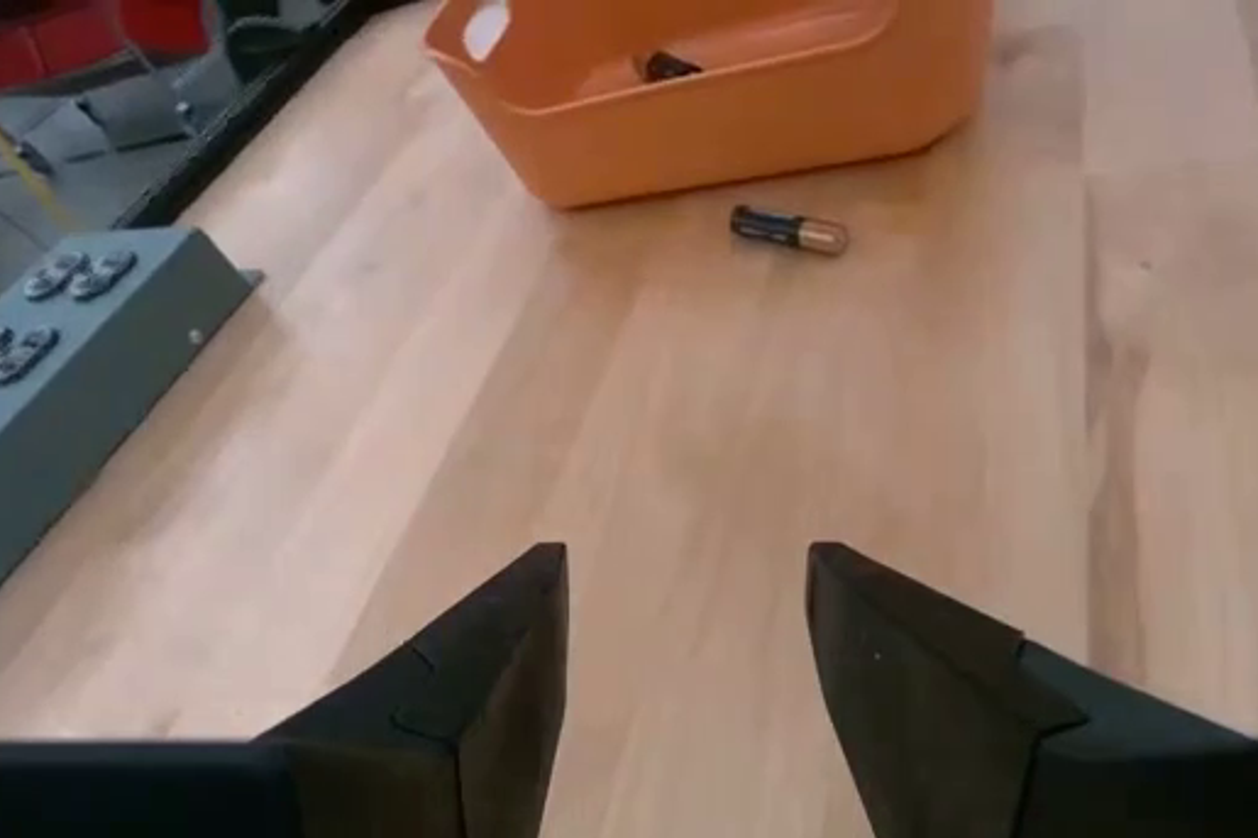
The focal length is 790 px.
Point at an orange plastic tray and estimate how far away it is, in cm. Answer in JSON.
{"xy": [839, 84], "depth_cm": 25.3}
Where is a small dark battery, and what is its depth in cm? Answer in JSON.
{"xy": [804, 233], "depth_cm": 25.9}
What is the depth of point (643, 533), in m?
0.216
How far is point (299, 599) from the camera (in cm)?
24.4
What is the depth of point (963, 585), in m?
0.177
